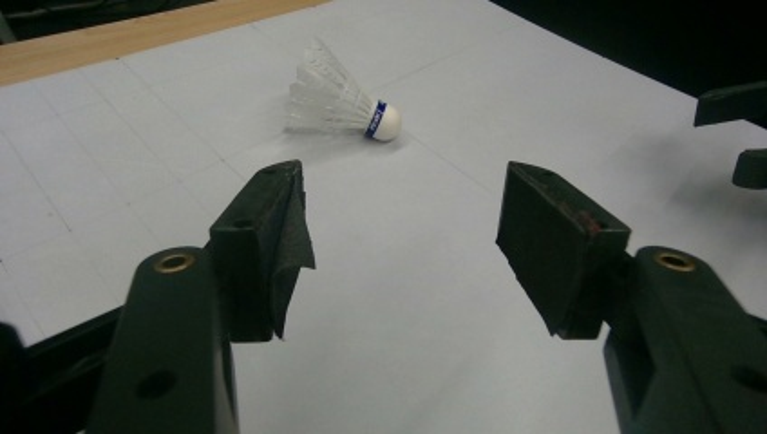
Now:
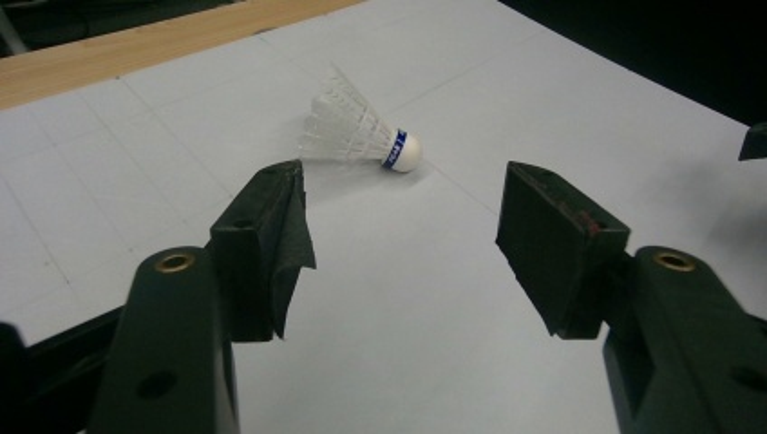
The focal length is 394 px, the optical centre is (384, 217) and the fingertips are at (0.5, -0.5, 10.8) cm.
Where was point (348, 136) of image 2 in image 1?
[332, 107]
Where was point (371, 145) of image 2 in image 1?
[354, 115]
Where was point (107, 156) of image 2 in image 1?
[107, 125]
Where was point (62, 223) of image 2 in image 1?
[64, 180]
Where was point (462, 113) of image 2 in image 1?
[442, 91]
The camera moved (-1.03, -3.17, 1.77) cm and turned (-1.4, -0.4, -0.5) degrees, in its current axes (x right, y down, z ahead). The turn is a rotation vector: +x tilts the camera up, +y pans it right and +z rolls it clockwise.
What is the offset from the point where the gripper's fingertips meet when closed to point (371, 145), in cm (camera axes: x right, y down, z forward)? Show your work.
Same point in image 1: (354, 115)
Lens distortion: small
Corrected for the turn = (354, 115) rotated by (1.4, 0.4, 0.5) degrees = (358, 104)
Shift in y = 104 - 145 = -41 px
Pixels from centre = 104 - 217 = -113 px
Depth = (focal length * move down - pixels from centre * move ahead) / shift = (394 * (-3.17) - (-113) * 1.77) / (-41) = (-1248.98 - (-200.01)) / (-41) = -1048.97 / (-41) = 25.6 cm
Right of the camera = (x - centre x) * depth / focal length = (371 - 384) * 25.6 / 394 = -0.8 cm
Down from the camera = (y - centre y) * depth / focal length = (145 - 217) * 25.6 / 394 = -4.7 cm
From the fingertips = (right, down, depth) - fingertips = (-0.8, -4.7, 25.6) - (0.5, -0.5, 10.8) = (-1.3, -4.2, 14.8) cm
Would closing now pinch that exact spot? no
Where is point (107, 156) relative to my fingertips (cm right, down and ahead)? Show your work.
Same point in image 1: (107, 125)
Lens distortion: small
Corrected for the turn = (107, 125) rotated by (1.4, 0.4, 0.5) degrees = (110, 113)
Shift in y = 113 - 156 = -43 px
Pixels from centre = 113 - 217 = -104 px
Depth = (focal length * move down - pixels from centre * move ahead) / shift = (394 * (-3.17) - (-104) * 1.77) / (-43) = (-1248.98 - (-184.08)) / (-43) = -1064.9 / (-43) = 24.8 cm
Right of the camera ~ -17.6 cm
Down from the camera ~ -3.9 cm
From the fingertips = (right, down, depth) - fingertips = (-17.6, -3.9, 24.8) - (0.5, -0.5, 10.8) = (-18.1, -3.4, 14.0) cm
Would closing now pinch that exact spot? no
